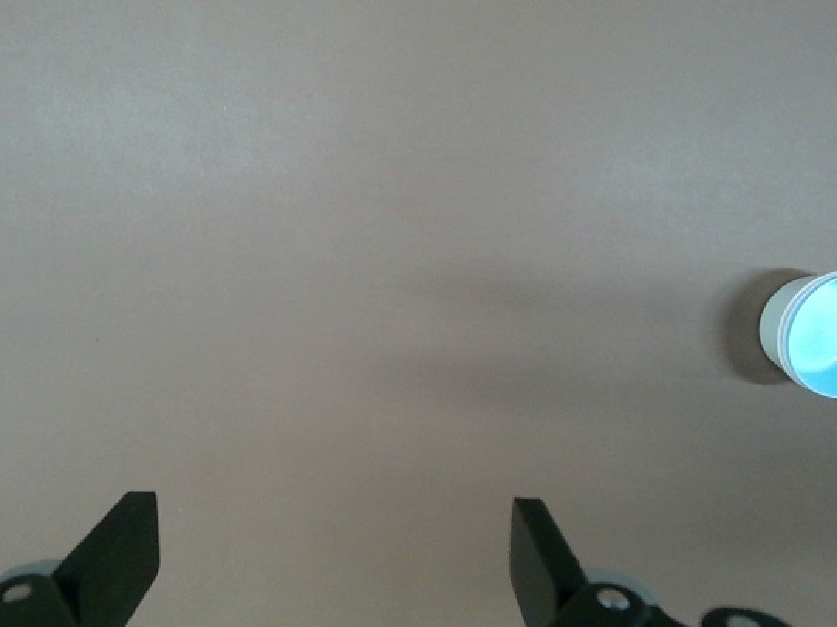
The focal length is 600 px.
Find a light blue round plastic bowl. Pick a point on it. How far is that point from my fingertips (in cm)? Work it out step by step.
Where the fingertips would meet: at (335, 532), depth ≈ 16.4 cm
Light blue round plastic bowl: at (813, 318), depth ≈ 56.7 cm
Forward = object depth - fingertip depth = 56.7 - 16.4 = 40.3 cm
Right of the fingertips ≈ 43.1 cm
Down from the fingertips ≈ -5.0 cm
Total distance = sqrt(forward^2 + right^2 + down^2) = sqrt(40.3^2 + 43.1^2 + (-5.0)^2) = 59.2 cm
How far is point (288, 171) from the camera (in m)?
0.568
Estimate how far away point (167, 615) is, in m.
0.637
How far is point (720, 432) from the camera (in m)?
0.616
